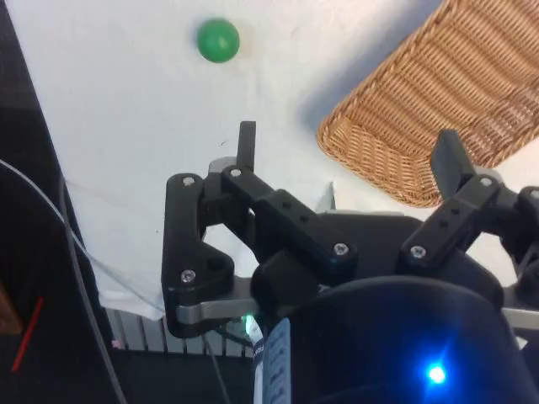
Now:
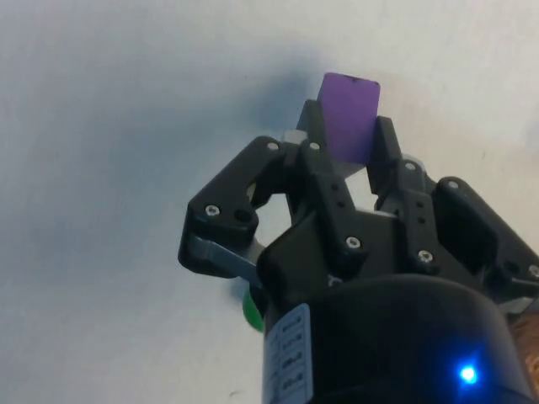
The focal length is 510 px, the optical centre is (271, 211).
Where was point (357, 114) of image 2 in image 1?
out of view
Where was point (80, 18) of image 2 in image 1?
out of view
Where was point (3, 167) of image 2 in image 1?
out of view
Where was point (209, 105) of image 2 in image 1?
out of view
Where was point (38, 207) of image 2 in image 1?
out of view
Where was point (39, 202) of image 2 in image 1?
out of view
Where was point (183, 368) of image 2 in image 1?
[180, 121]
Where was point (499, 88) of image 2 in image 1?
out of view
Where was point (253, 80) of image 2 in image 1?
out of view
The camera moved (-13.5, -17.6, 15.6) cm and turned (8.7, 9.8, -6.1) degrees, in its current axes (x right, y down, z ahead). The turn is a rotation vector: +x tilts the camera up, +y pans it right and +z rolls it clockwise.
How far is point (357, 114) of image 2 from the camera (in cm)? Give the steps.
Same point in image 1: out of view, so can't triangulate
Depth by eye ~ 22.8 cm
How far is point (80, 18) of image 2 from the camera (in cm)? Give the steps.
Same point in image 1: out of view, so can't triangulate
Depth by eye ~ 27.3 cm
